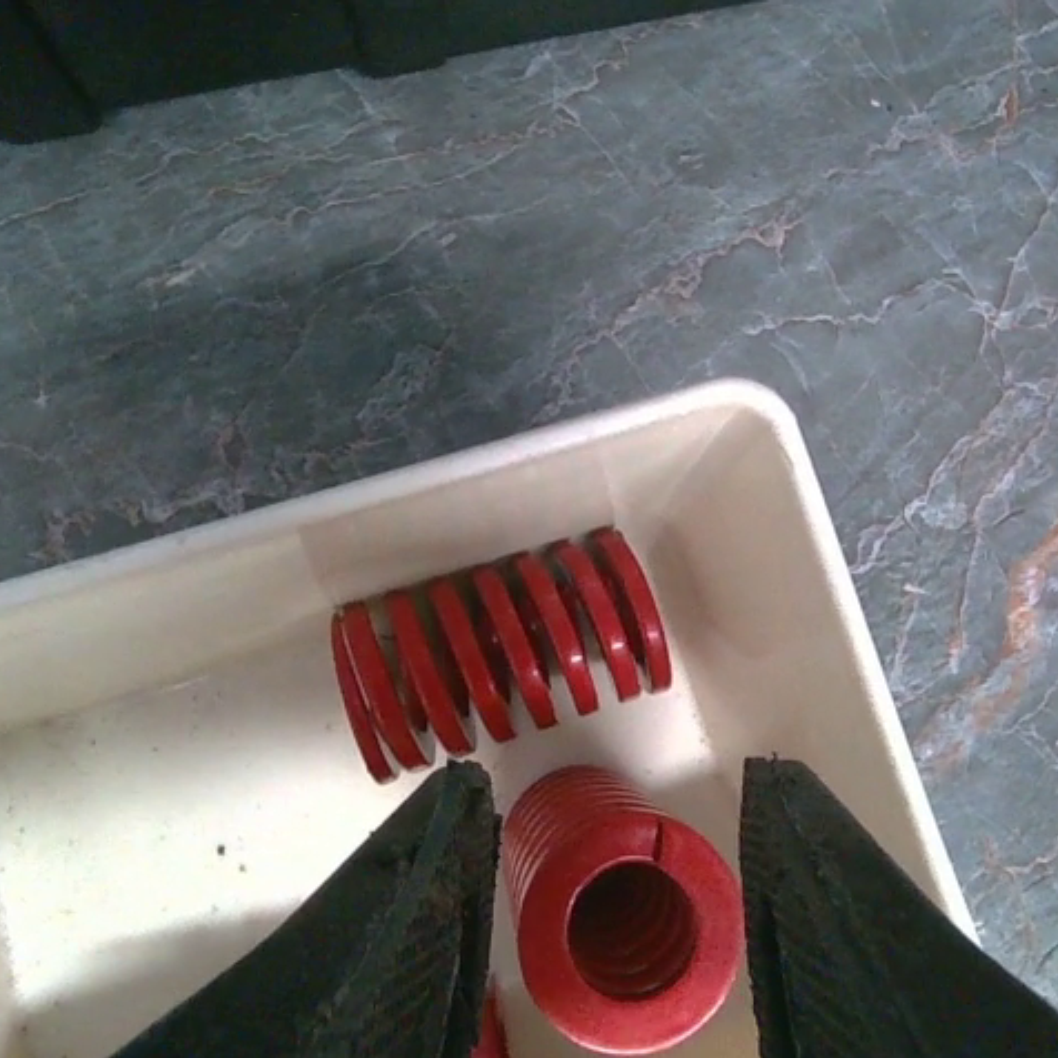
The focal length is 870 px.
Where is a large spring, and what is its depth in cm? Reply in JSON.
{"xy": [481, 634], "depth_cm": 13.7}
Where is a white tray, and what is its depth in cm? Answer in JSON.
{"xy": [134, 779], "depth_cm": 15.3}
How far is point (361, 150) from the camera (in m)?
0.182
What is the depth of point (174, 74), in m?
0.173
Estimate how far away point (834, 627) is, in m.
0.108
